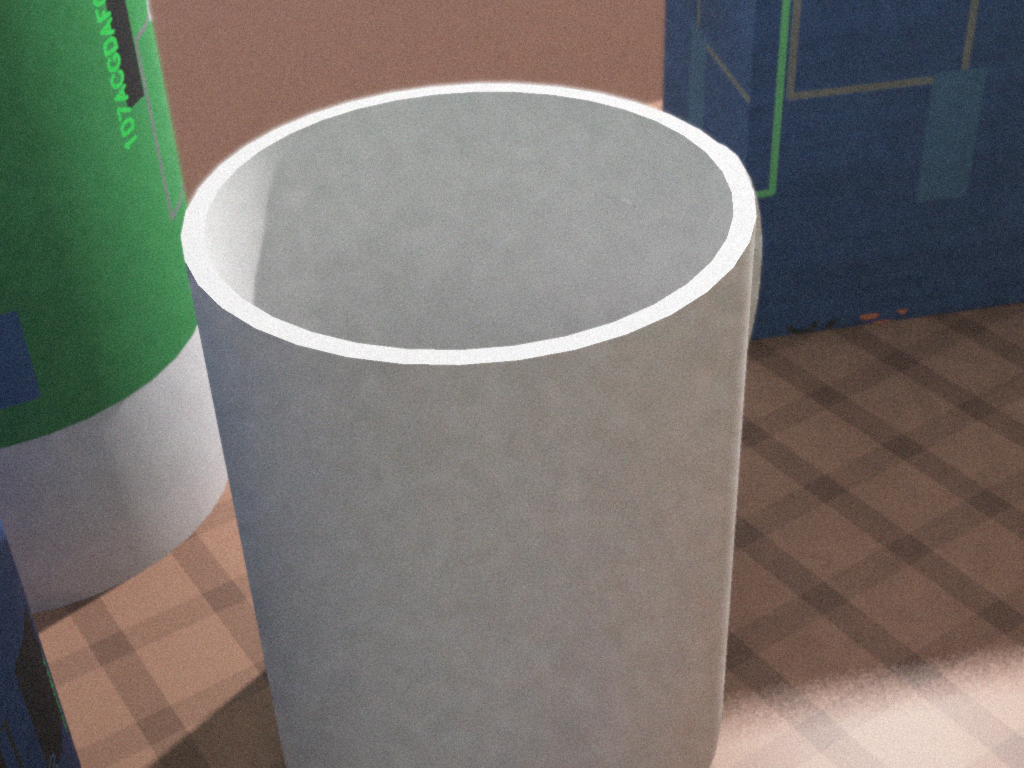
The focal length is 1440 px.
> Distance of the mug at pixel (484, 475) relative to the spot at pixel (644, 565)?
1: 3.1 cm 2: 16.3 cm 3: 9.4 cm 4: 5.4 cm
1
> What depth would a depth sensor at the camera report for the mug at pixel (484, 475)?
1: 17.6 cm 2: 27.7 cm
1
> How far from the camera would you say the spot at pixel (161, 10) is?
1: 145.8 cm 2: 296.2 cm 3: 35.4 cm 4: 71.8 cm
2
> Need depth of the spot at pixel (298, 495) from the camera.
1: 18.8 cm 2: 33.5 cm 3: 10.6 cm
1
> Say how far the spot at pixel (161, 10) is from the spot at pixel (695, 236).
1: 138.4 cm 2: 294.1 cm 3: 624.9 cm
2
> Kindly provide the distance between the spot at pixel (537, 745) and the spot at pixel (587, 122).
1: 6.1 cm 2: 9.5 cm
2
